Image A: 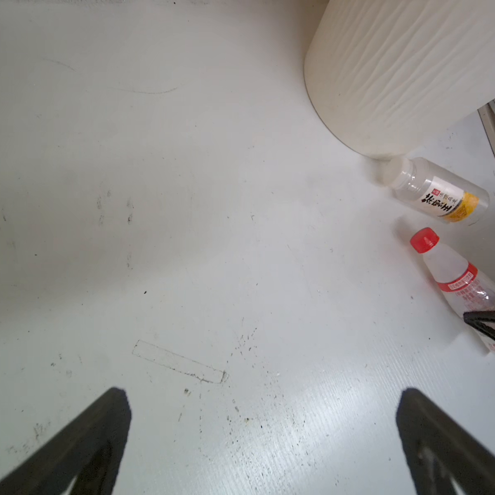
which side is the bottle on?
Right.

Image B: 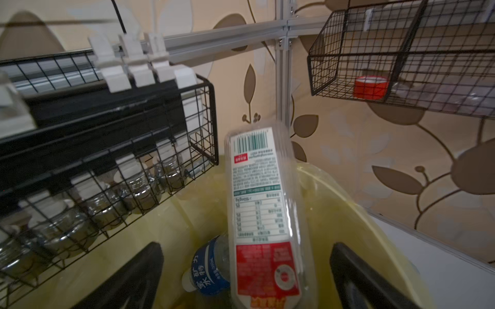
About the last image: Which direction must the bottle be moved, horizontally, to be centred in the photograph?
Right.

